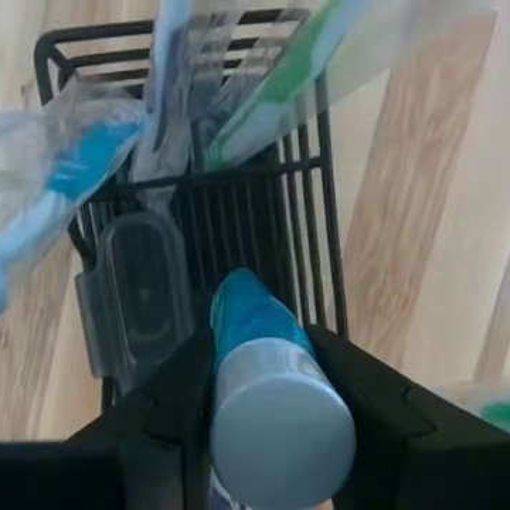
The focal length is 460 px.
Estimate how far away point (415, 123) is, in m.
0.227
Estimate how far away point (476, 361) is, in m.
0.248
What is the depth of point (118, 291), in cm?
13.4
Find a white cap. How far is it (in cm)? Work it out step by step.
Location: (278, 411)
Edge pixels: (213, 423), (353, 423)
Size in the image = 353 - 213 = 140 px
True size: about 2.1 cm
Depth = focal length * true size / size in the image = 460 * 2.1 / 140 = 6.9 cm
